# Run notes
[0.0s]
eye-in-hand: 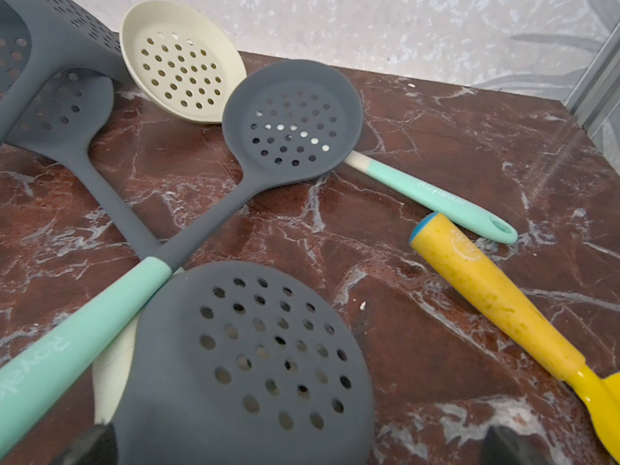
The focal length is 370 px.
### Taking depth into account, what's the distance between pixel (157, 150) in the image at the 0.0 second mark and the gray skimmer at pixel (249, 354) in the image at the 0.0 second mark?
0.189 m

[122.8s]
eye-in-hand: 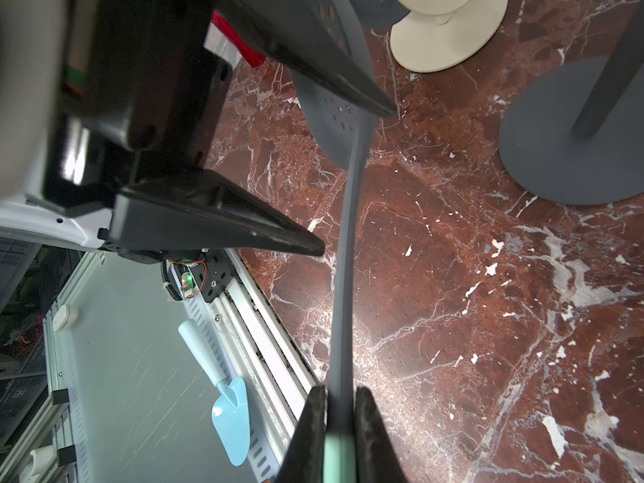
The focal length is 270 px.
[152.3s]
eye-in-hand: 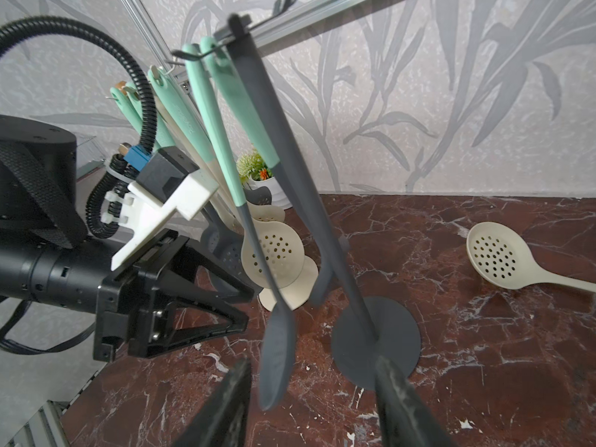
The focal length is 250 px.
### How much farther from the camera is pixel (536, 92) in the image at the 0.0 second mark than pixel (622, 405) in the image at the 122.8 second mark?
0.254 m

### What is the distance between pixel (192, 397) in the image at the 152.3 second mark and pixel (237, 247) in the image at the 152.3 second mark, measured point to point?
0.266 m

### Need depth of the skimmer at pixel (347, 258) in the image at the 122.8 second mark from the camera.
0.112 m

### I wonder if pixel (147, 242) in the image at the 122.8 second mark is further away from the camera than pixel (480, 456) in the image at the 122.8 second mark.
No

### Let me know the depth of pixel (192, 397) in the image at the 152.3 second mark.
0.458 m

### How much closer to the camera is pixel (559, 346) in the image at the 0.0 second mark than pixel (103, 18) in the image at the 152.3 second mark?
0.436 m

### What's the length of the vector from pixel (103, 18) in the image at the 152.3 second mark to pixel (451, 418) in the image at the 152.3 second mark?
1.002 m

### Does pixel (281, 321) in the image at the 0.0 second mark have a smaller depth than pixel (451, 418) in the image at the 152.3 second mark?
Yes

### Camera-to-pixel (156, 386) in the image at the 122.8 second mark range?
0.477 m

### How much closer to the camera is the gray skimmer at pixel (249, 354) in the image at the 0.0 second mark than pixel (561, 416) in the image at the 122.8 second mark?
0.076 m

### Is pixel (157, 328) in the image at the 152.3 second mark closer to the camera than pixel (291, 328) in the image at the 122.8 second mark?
Yes

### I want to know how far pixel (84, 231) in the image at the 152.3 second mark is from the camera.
0.212 m

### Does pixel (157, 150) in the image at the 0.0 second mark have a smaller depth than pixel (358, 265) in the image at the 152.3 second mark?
Yes

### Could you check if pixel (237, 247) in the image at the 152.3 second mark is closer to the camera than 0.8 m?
Yes

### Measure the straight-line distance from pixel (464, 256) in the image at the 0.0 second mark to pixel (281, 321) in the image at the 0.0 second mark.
0.112 m

